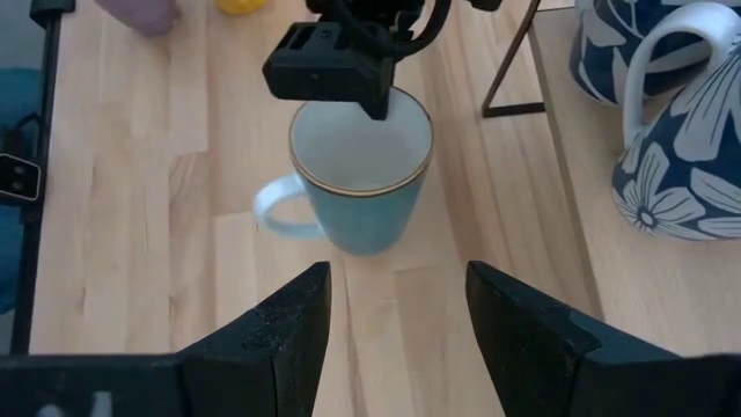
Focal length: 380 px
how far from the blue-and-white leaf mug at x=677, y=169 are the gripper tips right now Roughly 146 millimeters
